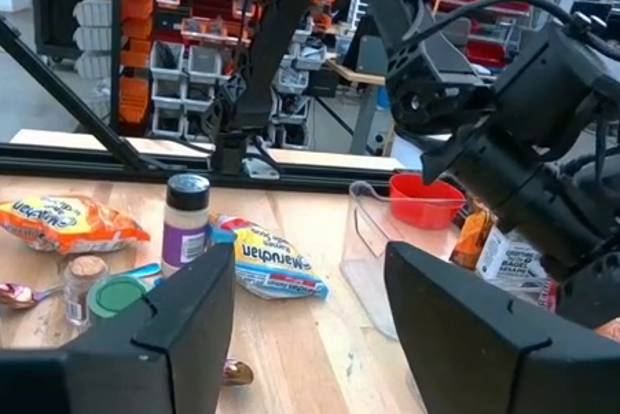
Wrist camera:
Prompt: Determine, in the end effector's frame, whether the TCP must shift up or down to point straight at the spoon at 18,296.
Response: down

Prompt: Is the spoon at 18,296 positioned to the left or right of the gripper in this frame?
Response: left

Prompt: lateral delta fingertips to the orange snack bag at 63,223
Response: left by 22.1 cm

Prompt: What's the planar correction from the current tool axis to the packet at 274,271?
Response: left by 0.2 cm, down by 19.1 cm

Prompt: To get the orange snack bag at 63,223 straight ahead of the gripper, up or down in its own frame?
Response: down

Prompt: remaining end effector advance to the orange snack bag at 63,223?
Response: about 31.7 cm

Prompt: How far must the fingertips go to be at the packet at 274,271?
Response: about 35.4 cm

